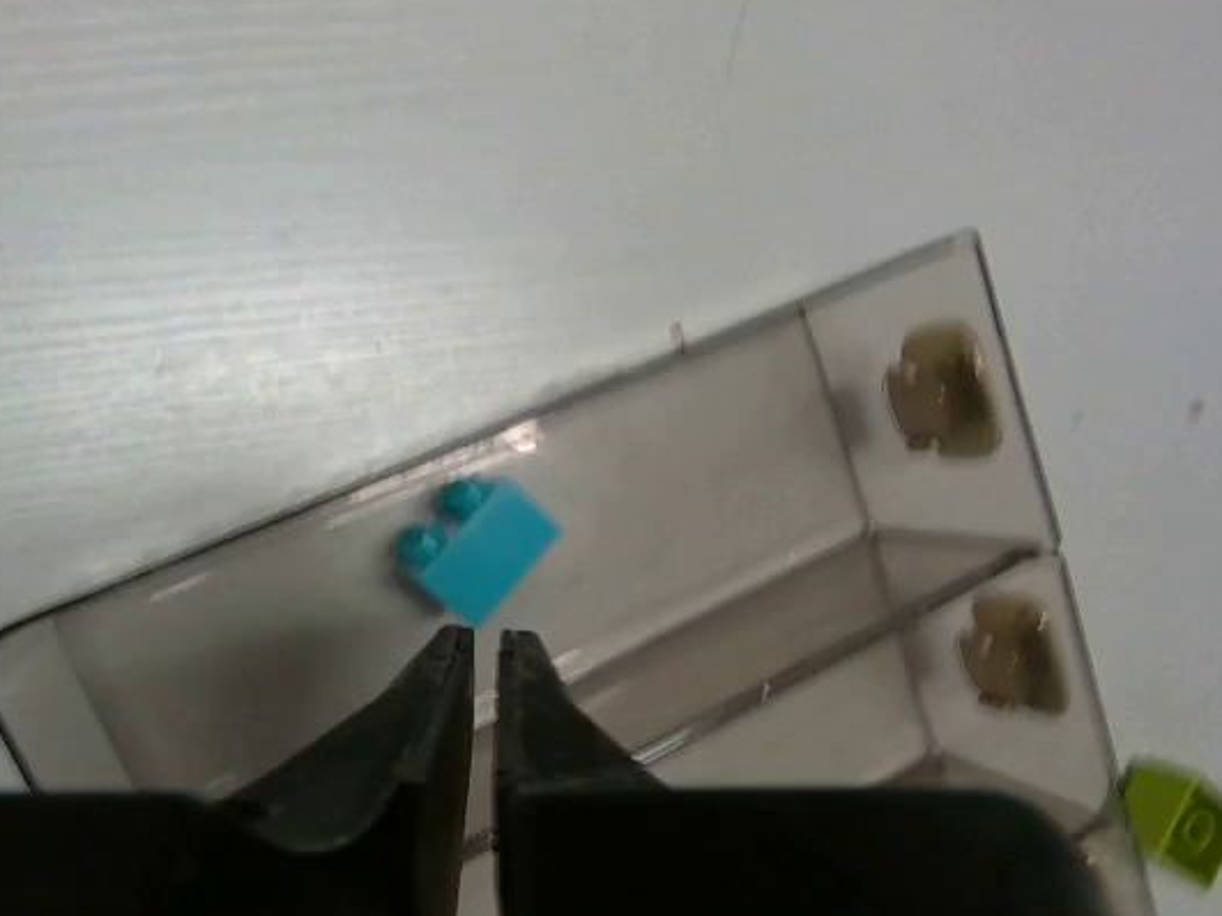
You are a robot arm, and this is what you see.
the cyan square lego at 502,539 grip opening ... 19 millimetres.
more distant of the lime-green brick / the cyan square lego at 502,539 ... The lime-green brick.
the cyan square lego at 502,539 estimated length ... 31 millimetres.
